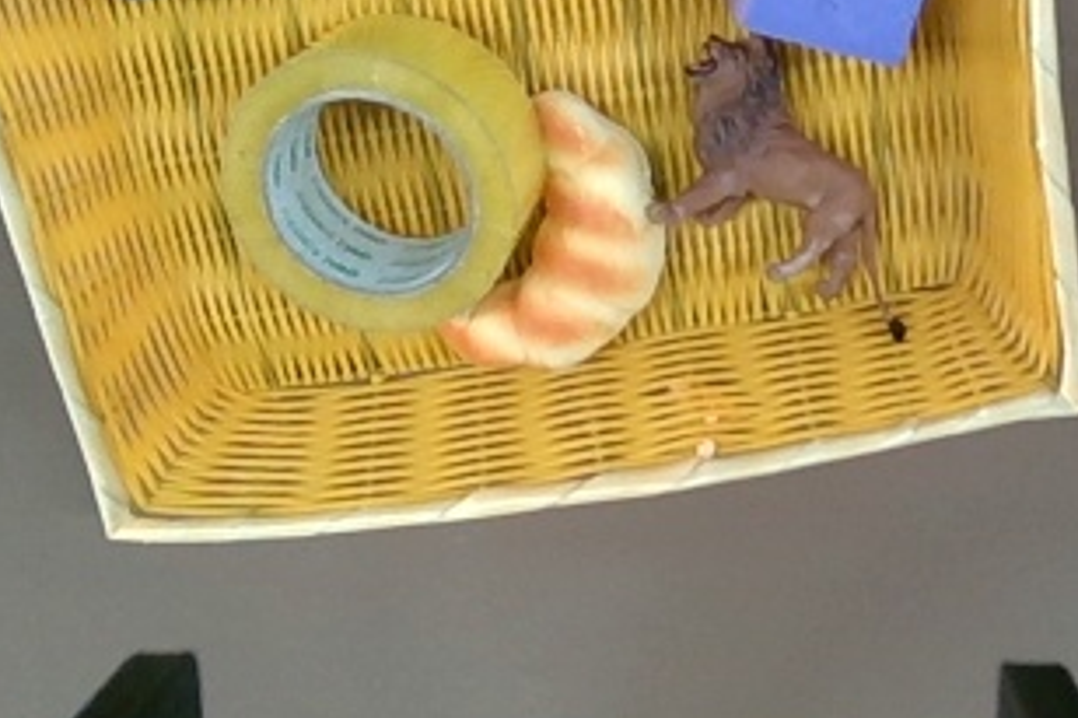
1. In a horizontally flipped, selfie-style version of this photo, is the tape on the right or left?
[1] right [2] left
1
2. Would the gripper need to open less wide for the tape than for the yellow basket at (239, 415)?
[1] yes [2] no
1
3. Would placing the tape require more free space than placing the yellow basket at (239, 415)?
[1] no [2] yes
1
